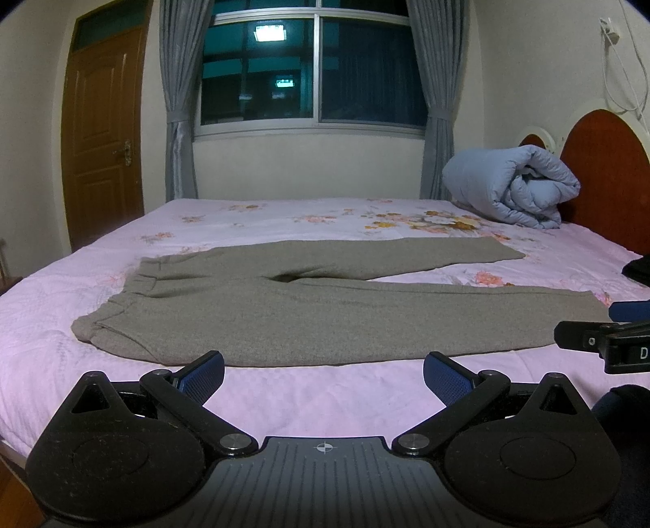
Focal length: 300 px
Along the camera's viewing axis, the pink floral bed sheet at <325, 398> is 260mm out.
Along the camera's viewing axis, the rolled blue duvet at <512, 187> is 984mm out.
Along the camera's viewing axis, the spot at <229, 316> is 378mm out.
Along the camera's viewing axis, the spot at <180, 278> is 505mm out.
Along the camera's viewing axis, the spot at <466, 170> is 1204mm out.
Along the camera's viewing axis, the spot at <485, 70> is 1623mm out.
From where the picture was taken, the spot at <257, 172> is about 1868mm away.
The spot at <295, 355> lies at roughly 305mm from the camera.
